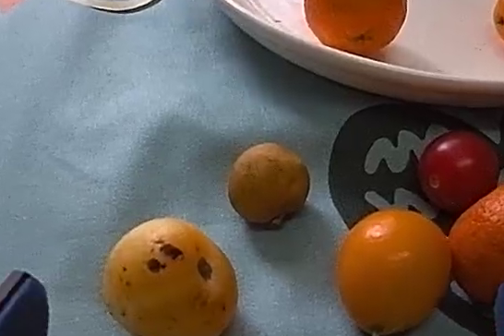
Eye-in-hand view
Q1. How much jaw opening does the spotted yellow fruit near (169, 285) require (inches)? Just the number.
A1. 1.5

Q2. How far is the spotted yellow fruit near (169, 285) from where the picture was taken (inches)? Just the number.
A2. 5.7

